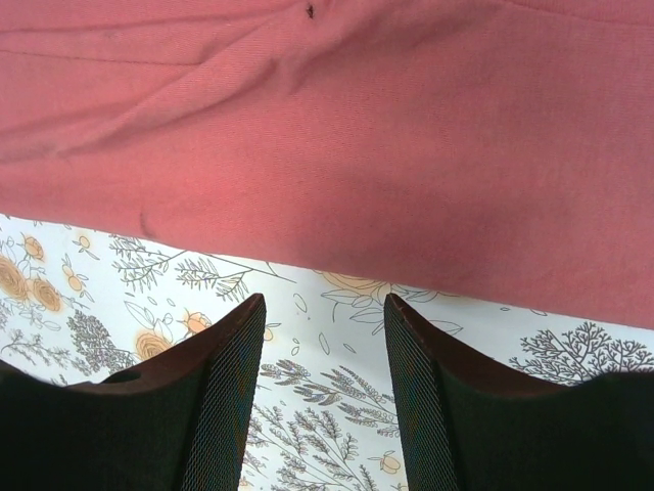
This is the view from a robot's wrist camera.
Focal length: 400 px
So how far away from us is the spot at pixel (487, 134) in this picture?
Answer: 13.3 cm
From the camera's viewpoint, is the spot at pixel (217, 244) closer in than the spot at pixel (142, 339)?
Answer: yes
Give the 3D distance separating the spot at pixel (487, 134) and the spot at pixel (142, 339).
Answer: 24.1 cm
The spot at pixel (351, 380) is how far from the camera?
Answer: 20.4 cm
